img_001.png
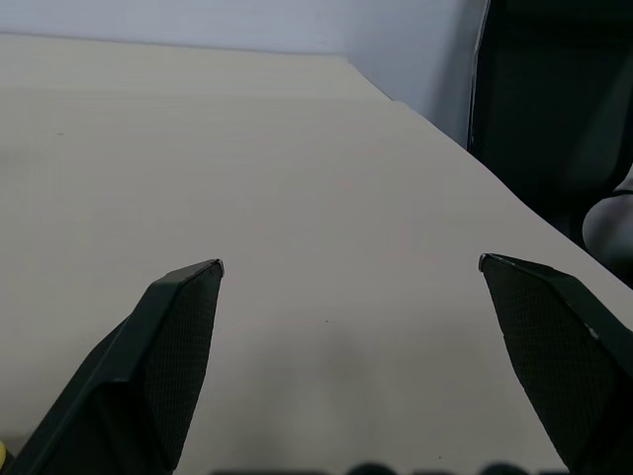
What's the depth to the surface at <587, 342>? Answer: Approximately 2.6 inches.
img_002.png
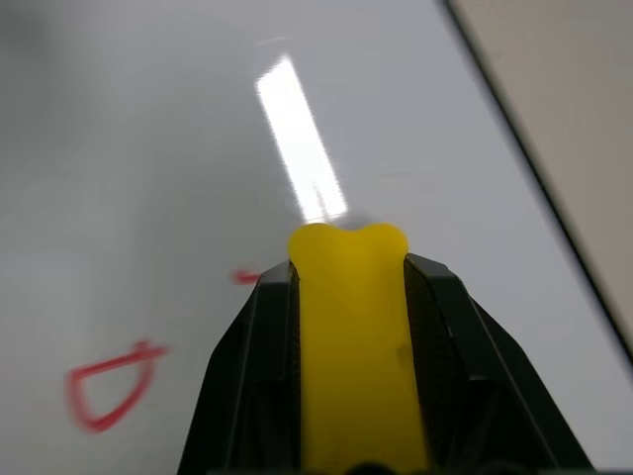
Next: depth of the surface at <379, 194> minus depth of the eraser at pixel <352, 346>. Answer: Approximately 1.5 inches.
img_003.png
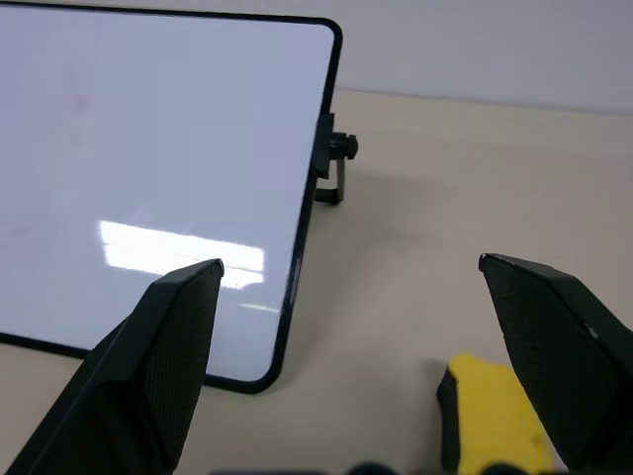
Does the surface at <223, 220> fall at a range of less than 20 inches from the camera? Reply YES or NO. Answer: YES.
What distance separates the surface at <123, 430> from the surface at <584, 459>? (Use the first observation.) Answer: Approximately 3.1 inches.
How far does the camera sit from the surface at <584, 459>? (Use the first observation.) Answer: Approximately 2.7 inches.
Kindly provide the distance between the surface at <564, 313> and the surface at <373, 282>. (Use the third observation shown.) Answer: Approximately 6.6 inches.
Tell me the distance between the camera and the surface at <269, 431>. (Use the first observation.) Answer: Approximately 5.3 inches.
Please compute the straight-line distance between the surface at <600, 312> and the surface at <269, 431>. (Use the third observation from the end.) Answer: Approximately 4.2 inches.
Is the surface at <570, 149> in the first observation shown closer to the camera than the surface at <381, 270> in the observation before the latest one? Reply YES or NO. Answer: NO.
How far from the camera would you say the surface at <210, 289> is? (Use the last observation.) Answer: Approximately 3.7 inches.
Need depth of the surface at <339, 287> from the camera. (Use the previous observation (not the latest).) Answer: Approximately 3.5 inches.
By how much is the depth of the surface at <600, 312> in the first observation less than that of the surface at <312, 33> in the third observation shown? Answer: 5.8 inches.
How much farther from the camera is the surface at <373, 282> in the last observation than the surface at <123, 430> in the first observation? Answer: 6.8 inches.
